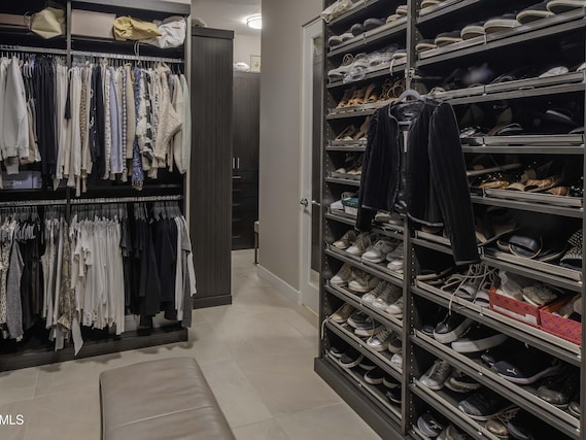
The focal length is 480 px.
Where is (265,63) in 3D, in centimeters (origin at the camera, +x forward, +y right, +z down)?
(507, -30, -166)

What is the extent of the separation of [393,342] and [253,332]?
60.3 inches

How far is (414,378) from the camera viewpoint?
225 cm

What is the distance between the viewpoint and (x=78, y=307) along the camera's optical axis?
311 cm

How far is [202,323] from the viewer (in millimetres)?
3968

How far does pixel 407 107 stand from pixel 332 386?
5.54 feet

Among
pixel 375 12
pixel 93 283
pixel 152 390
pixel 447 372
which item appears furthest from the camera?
pixel 93 283

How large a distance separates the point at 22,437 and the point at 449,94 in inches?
101

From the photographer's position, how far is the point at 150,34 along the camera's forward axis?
10.6 ft

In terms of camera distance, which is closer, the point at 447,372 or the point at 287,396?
the point at 447,372

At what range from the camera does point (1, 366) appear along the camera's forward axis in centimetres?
302

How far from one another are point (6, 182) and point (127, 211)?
796mm

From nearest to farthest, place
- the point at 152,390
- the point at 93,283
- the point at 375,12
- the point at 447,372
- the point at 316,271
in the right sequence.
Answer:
the point at 152,390
the point at 447,372
the point at 375,12
the point at 93,283
the point at 316,271

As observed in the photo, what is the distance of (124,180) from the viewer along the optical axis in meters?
3.24

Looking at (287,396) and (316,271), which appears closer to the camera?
(287,396)

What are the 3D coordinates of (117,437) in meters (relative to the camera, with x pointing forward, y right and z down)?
(1.54, -0.57, 0.71)

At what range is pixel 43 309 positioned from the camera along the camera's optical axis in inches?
122

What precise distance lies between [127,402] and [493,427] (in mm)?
1385

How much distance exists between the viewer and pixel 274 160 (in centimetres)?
495

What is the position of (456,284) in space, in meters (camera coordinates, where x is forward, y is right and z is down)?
(2.09, 0.71, 0.28)

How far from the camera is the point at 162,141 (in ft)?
10.6

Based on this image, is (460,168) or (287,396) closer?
(460,168)

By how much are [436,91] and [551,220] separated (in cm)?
71
